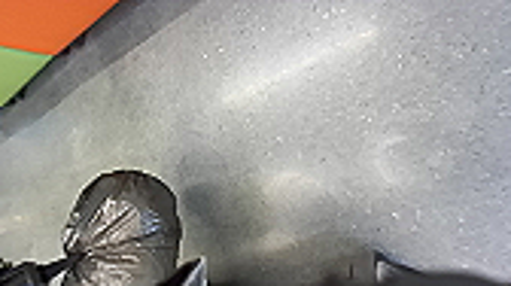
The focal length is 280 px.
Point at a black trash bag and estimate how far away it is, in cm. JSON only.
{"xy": [123, 226], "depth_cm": 46.4}
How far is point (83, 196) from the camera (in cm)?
51.7
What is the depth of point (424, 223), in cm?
59.9
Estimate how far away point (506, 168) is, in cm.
53.5
